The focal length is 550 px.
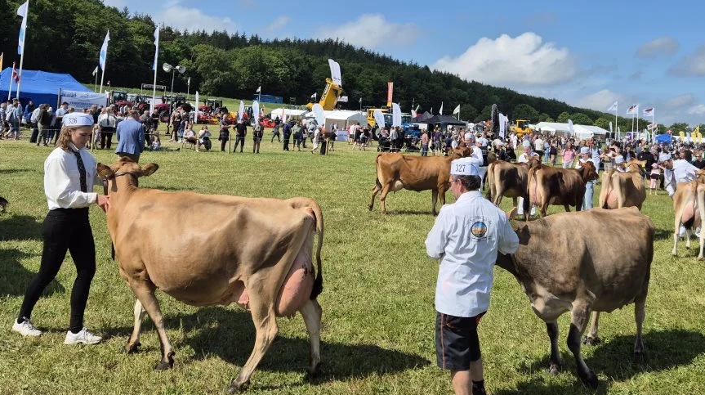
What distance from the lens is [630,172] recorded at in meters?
11.7

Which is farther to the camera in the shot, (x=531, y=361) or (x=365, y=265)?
(x=365, y=265)

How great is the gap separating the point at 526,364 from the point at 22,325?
200 inches

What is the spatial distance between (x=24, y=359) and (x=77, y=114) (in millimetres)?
2331

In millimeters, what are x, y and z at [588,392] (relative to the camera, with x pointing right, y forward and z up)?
(2111, 4846, -1737)

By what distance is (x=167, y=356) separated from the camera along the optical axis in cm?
518

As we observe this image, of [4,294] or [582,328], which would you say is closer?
[582,328]

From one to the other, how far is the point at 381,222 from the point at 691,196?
20.5 feet

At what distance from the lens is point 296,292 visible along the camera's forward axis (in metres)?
4.84

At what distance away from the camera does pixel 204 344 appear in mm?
5786

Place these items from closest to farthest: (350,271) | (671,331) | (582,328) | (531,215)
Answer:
(582,328) < (671,331) < (350,271) < (531,215)

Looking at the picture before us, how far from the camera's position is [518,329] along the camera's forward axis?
6.37 m

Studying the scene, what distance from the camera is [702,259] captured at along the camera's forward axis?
10.0 meters

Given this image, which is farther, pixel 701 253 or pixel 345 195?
pixel 345 195

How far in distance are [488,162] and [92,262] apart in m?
12.9

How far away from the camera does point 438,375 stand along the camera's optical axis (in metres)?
5.14

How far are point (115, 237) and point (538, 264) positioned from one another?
393 centimetres

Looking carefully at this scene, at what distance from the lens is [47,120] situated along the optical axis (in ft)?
85.1

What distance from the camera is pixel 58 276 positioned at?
7757 mm

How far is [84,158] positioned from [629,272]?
18.0ft

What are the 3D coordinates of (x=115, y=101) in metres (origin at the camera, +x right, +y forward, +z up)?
(-20.80, 50.13, 8.43)

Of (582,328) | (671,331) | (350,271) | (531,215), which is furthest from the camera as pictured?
(531,215)

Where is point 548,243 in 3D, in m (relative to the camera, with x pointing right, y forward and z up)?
(1.76, 4.89, -0.41)
